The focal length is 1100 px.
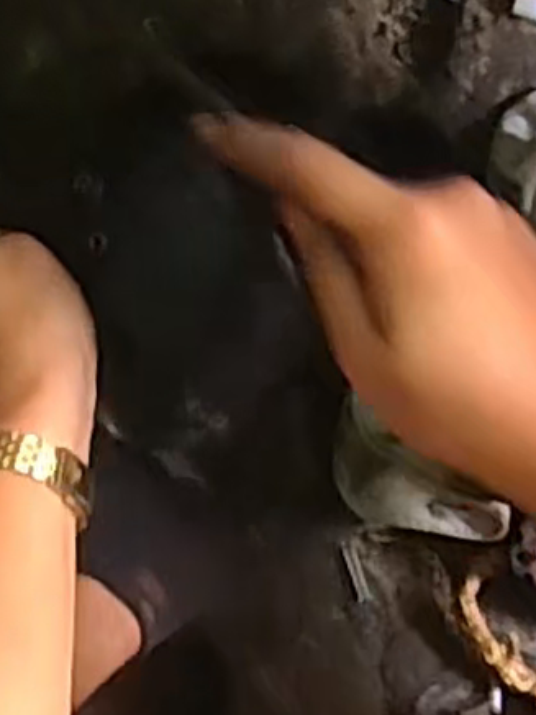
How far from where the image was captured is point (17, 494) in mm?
348

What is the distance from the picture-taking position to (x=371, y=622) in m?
0.653

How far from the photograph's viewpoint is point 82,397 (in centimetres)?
38.5

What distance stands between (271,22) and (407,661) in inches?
14.77

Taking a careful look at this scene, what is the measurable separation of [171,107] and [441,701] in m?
0.375

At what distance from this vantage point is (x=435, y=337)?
0.324 meters

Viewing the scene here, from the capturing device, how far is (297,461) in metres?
0.629

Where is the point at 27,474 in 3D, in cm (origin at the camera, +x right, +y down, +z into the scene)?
(-7.7, 3.7, 35.4)

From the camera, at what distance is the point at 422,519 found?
1.927 feet

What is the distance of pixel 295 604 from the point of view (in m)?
0.649

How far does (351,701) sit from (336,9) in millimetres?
398

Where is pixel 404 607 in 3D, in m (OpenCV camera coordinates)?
(0.078, 0.143, 0.650)

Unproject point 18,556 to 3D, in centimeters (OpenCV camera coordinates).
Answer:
(-7.6, 6.0, 33.8)

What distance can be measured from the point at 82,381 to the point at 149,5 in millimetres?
306

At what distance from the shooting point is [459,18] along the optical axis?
604 mm

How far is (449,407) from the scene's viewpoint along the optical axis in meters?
0.324

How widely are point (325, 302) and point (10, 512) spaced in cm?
11.8
